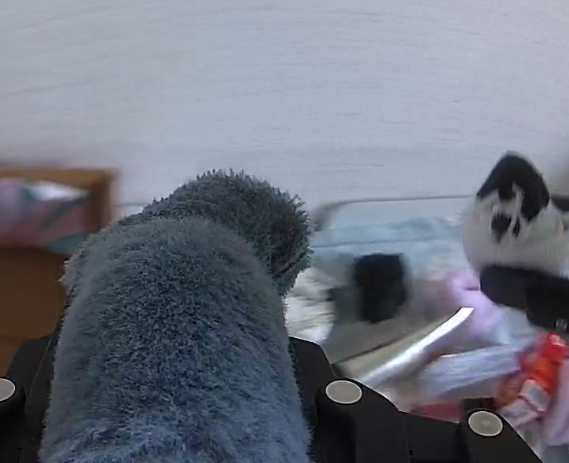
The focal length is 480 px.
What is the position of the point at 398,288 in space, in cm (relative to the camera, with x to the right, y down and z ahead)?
(10.2, 5.0, 41.9)

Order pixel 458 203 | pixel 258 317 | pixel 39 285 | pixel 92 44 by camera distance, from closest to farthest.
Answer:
pixel 258 317 < pixel 92 44 < pixel 39 285 < pixel 458 203

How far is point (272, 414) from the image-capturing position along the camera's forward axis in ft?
0.24

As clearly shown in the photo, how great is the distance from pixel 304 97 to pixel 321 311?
17.0 centimetres

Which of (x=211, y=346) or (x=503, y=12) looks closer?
(x=211, y=346)

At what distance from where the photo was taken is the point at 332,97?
32.7cm

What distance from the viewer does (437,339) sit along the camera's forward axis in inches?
15.75

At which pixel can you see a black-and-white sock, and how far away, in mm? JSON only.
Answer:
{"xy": [525, 224], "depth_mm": 177}

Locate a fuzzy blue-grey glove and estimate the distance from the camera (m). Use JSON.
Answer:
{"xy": [180, 366], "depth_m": 0.071}

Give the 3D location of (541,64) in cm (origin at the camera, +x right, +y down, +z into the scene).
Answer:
(22.3, -12.9, 34.9)

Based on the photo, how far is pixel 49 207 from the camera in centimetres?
32.3

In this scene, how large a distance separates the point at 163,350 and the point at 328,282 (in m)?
0.34

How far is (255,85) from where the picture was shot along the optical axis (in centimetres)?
30.4

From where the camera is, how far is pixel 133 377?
69 millimetres

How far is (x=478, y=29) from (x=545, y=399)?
299 millimetres

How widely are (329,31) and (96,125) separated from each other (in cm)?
16.6

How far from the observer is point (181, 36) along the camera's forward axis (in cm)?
26.5

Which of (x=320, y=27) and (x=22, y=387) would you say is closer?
(x=22, y=387)

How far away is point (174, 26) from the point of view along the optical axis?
0.26 meters
